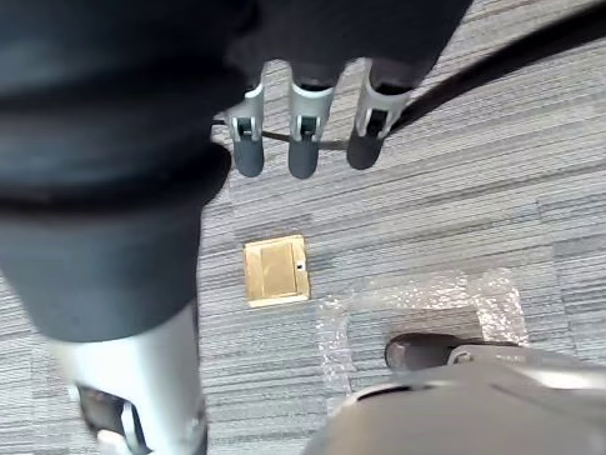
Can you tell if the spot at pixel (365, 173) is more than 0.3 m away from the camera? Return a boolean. True
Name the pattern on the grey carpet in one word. Striped
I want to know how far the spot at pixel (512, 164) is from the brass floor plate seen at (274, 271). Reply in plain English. The segment joining the spot at pixel (512, 164) and the brass floor plate seen at (274, 271) has a length of 0.425 m.
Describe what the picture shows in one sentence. A robotic hand with black and silver fingers is held over a grey streaked carpet with a square brass-coloured plate and strips of clear tape on it.
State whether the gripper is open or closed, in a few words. The gripper is open.
